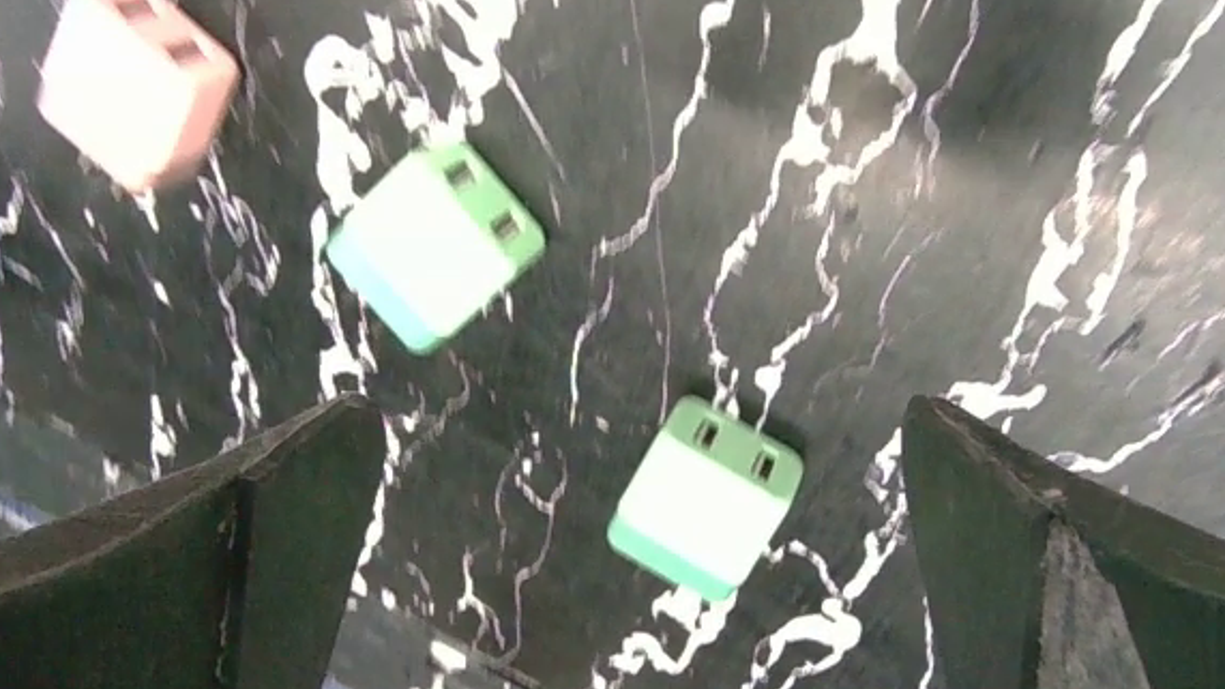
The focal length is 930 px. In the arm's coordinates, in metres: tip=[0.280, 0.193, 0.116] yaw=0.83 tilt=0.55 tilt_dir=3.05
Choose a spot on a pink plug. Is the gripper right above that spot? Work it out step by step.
Pink plug: at (138, 76)
Spot straight below the gripper: (788, 216)
Error right in the image ≈ -0.176 m
Error up in the image ≈ 0.028 m
Image right, in the arm's axes = (cos(yaw), sin(yaw)) = (cos(0.83), sin(0.83)) = (0.675, 0.738)
Image up, in the arm's axes = (-sin(yaw), cos(yaw)) = (-0.738, 0.675)
Move = error right · image right + error up · image up = -0.176 · (0.675, 0.738) + 0.028 · (-0.738, 0.675) = (-0.139, -0.111) m
Target = tip + move = (0.280, 0.193) + (-0.139, -0.111) = (0.141, 0.082) m
Distance to move = √((-0.139)² + (-0.111)²) = 0.178 m
Lined up (within 0.02 m)? 0.178 ≥ 0.02, so no
